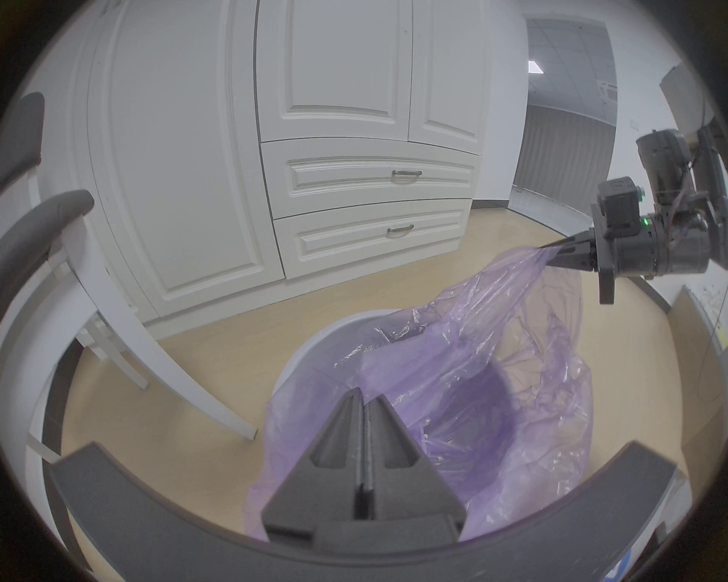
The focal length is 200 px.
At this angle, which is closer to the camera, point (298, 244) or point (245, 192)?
point (245, 192)

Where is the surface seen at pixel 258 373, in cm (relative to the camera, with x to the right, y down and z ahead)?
(-24.8, 19.2, 40.8)

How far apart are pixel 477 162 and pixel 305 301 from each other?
847mm

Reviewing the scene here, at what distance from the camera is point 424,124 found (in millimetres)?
462

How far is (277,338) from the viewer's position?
49.2 cm

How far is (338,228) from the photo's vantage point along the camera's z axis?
548mm

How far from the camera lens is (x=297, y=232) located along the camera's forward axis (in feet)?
1.622

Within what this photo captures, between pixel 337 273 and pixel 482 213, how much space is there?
1.647 meters

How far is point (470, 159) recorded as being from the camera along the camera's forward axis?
608 mm

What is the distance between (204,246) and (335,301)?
396 mm

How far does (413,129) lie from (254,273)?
24.27 inches

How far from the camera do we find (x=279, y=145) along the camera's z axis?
348mm

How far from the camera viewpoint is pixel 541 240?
47.27 inches

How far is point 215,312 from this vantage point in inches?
19.74

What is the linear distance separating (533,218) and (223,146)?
2.703 meters

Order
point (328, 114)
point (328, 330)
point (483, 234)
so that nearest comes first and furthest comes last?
1. point (328, 330)
2. point (328, 114)
3. point (483, 234)

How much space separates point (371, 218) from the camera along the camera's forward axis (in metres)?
0.578

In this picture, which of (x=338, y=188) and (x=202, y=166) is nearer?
(x=202, y=166)

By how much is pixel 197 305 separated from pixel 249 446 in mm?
407

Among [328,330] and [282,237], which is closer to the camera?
[328,330]

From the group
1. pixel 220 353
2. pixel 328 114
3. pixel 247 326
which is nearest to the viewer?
pixel 328 114

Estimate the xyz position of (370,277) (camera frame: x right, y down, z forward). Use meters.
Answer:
(0.023, -0.054, 0.713)

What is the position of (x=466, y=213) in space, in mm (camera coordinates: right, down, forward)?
(453, -346, 775)
